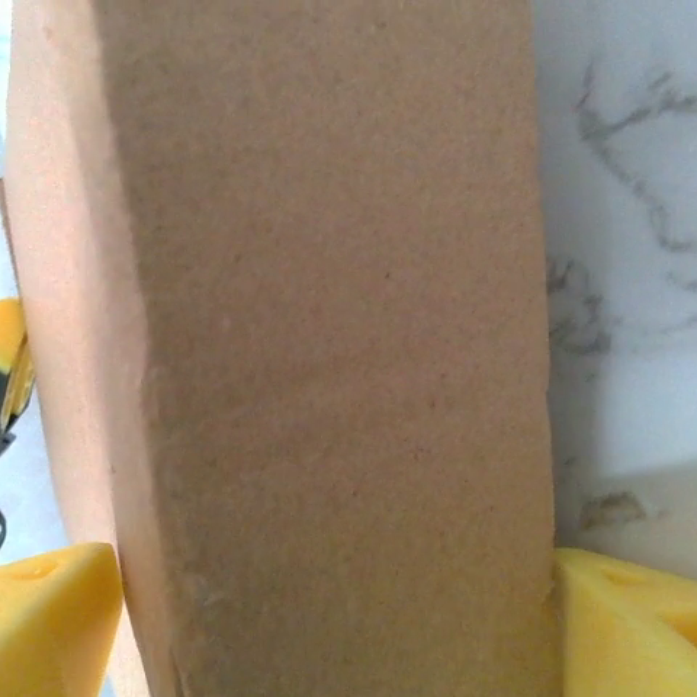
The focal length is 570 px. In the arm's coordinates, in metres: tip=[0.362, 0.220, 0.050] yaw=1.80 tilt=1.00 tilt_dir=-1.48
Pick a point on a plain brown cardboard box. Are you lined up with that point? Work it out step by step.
Plain brown cardboard box: pixel (275, 196)
Going straight down, the gripper lands at: (328, 573)
Gap right in the picture ≈ 0.007 m (as if seen from straight overhead; perspective puts the point's pixel left of the landing spot)
Gap up in the picture ≈ 0.060 m
Picture right, in the arm's axes = (cos(yaw), sin(yaw)) = (cos(1.80), sin(1.80)) = (-0.227, 0.974)
Picture up, in the arm's axes = (-sin(yaw), cos(yaw)) = (-0.974, -0.227)
Move = gap right · picture right + gap up · picture up = 0.007 · (-0.227, 0.974) + 0.060 · (-0.974, -0.227) = (-0.060, -0.007) m
New position = tip + move = (0.362, 0.220) + (-0.060, -0.007) = (0.302, 0.213) m
Distance to move = √((-0.060)² + (-0.007)²) = 0.060 m
Lined up (within 0.02 m)? 0.060 ≥ 0.02, so no
